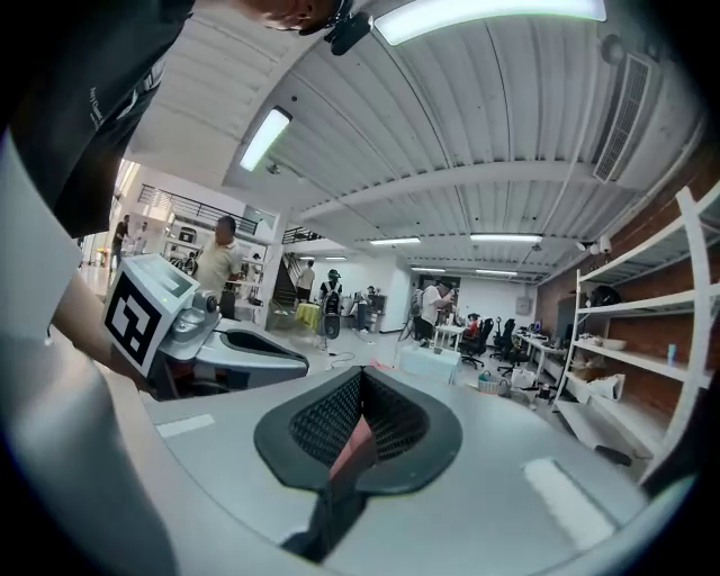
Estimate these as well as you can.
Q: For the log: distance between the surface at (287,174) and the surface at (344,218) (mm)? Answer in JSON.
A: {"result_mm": 1657}
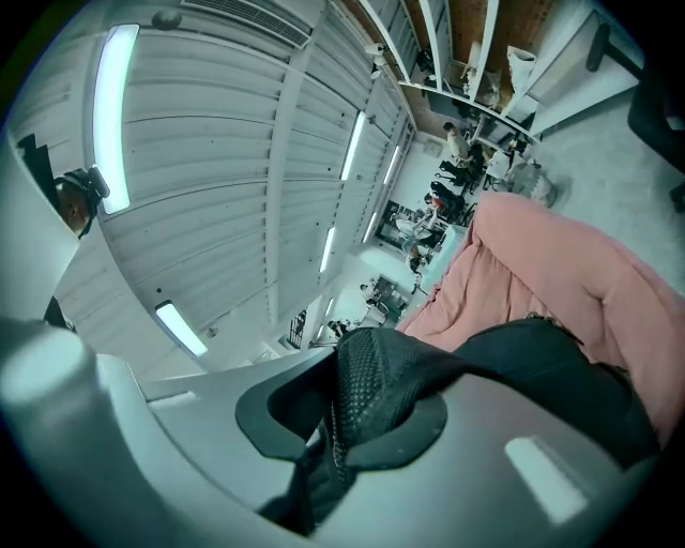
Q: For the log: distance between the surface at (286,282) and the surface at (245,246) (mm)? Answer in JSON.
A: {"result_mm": 1555}
